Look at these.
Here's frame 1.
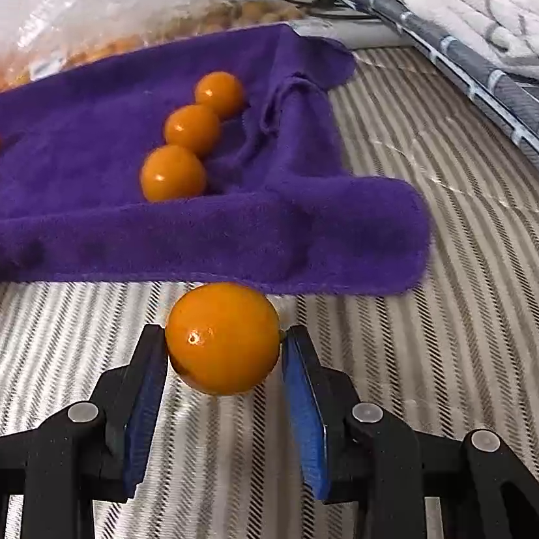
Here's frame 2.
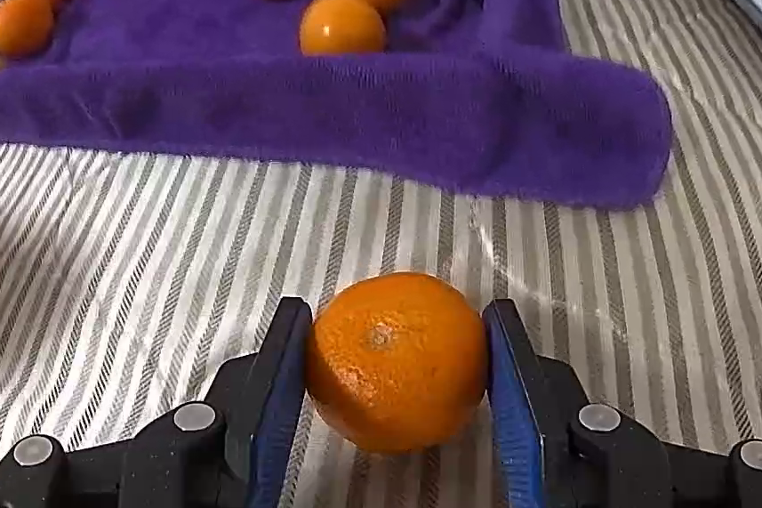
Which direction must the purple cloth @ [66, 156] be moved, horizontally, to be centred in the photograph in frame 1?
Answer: right
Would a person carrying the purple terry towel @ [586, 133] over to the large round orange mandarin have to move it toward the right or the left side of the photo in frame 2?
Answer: left
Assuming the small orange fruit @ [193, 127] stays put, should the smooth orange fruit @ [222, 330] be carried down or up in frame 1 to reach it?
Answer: up
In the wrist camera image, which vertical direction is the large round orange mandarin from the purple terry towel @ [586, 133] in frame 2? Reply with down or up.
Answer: down
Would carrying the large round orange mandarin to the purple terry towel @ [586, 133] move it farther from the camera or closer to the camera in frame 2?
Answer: farther
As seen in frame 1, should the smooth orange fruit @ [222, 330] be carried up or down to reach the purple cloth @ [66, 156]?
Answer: up
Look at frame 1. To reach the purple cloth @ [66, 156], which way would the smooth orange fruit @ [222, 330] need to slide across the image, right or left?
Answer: left
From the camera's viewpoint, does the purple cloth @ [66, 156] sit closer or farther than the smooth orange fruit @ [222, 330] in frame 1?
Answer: farther
